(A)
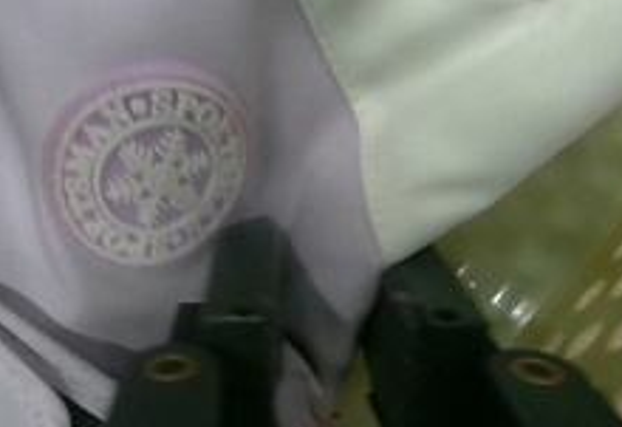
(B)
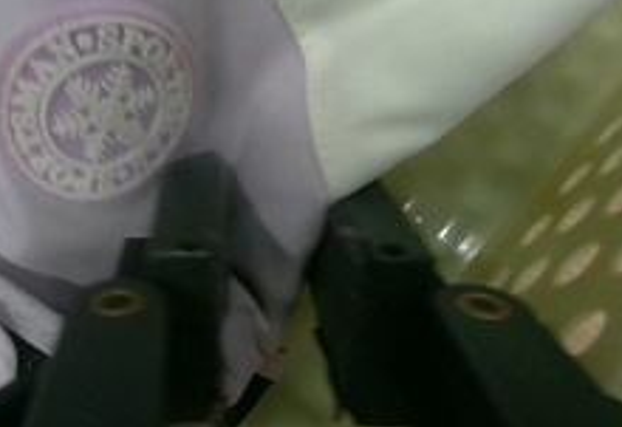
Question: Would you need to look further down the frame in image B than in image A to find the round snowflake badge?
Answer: No

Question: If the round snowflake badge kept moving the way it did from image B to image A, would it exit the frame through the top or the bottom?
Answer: The bottom

